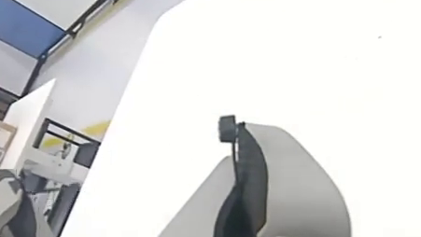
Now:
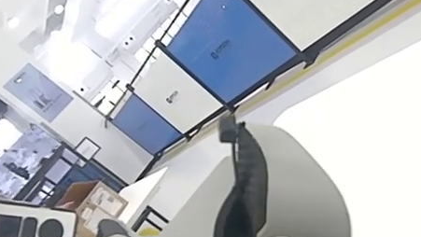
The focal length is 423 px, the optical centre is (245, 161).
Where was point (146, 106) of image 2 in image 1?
[13, 2]
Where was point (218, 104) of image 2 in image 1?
out of view
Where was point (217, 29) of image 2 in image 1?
out of view
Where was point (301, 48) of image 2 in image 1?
out of view
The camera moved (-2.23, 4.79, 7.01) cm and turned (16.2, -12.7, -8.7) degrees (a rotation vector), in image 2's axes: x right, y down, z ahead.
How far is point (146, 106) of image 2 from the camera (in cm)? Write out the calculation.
Match in image 1: (13, 2)
Lens distortion: too large to triangulate
Depth by eye ≈ 481.3 cm
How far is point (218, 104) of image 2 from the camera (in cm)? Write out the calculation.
Match in image 1: out of view, so can't triangulate
Depth by eye ≈ 421.1 cm
